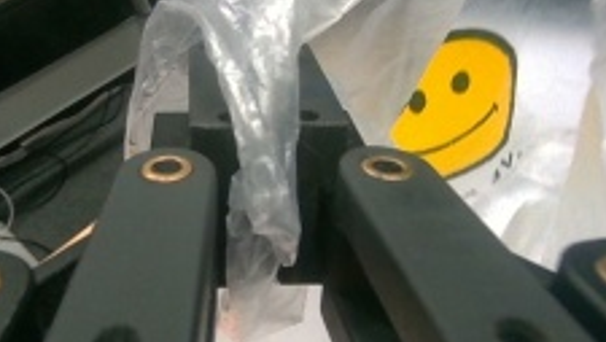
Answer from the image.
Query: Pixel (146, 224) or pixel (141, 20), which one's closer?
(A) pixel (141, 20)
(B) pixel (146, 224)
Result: B
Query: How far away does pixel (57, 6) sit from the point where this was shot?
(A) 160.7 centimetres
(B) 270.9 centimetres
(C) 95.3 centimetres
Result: A
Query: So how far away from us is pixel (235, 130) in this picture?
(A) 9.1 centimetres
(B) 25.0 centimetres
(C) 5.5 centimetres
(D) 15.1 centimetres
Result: A
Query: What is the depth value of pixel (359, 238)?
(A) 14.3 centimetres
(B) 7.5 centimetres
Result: B
